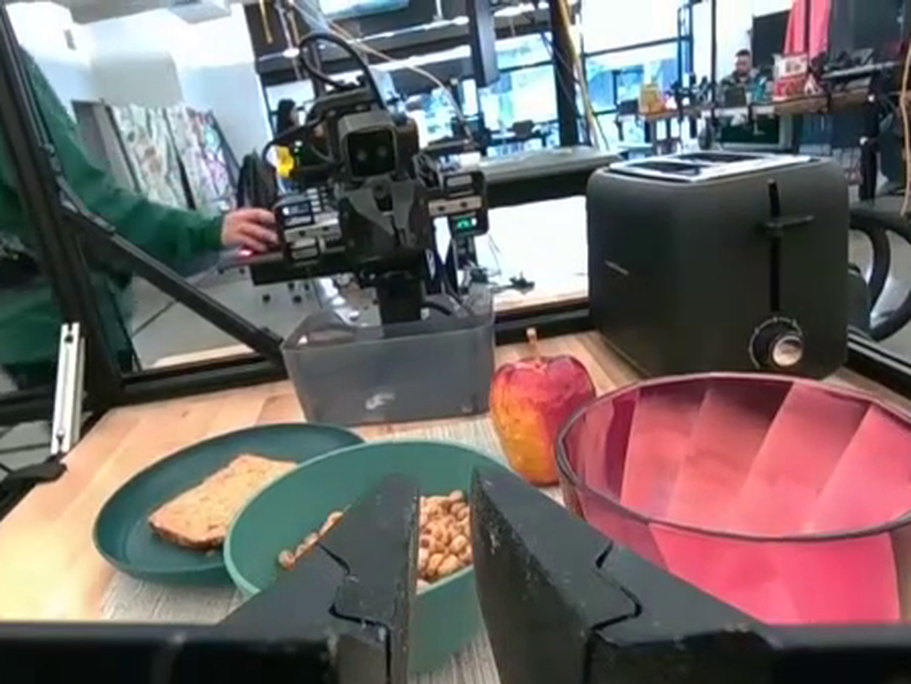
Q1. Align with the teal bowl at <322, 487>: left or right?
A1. left

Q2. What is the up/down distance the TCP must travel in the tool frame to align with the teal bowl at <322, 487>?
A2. down: 15.0 centimeters

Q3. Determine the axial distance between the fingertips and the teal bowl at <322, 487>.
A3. 25.5 centimeters

